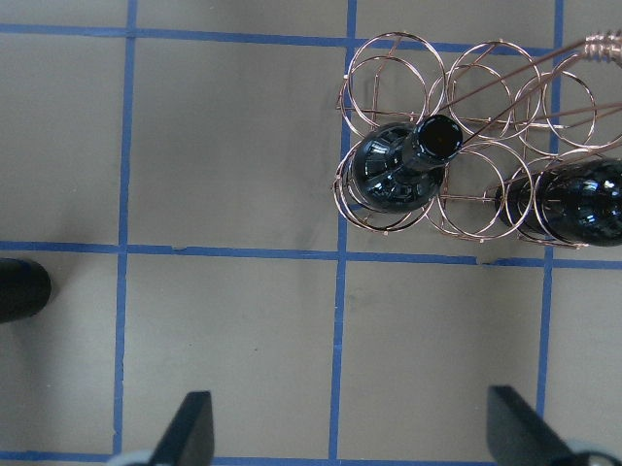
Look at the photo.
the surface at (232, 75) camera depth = 19.6 inches
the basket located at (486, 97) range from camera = 20.0 inches
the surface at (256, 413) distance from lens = 20.1 inches
